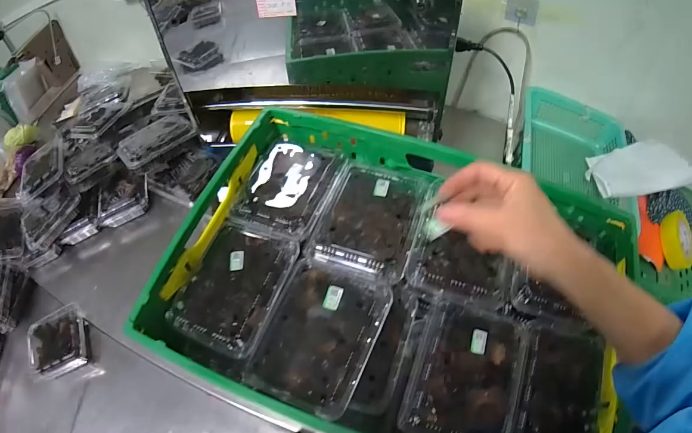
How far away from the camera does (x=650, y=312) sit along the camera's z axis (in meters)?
0.206

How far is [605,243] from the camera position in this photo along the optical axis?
1.554ft

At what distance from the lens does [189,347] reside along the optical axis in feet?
1.425

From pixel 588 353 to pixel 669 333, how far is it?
19.6 centimetres

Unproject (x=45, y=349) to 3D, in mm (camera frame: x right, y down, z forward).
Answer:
(-625, 246, 523)

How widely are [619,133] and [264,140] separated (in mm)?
808

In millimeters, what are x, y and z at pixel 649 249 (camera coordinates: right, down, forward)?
(640, 48, 577)

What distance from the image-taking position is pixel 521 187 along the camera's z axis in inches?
10.47

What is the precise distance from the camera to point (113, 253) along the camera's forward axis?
2.301ft

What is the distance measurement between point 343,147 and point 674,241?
29.14 inches

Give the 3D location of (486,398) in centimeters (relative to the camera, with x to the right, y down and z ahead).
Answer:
(15.8, 20.3, 35.4)

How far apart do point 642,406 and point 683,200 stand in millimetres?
784

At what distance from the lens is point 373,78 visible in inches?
27.95

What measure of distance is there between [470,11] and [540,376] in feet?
2.364

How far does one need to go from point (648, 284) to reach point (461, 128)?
24.59 inches

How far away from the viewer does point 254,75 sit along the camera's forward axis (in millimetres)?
1011

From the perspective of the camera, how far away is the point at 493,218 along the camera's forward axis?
0.884ft

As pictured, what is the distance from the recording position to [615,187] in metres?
0.567
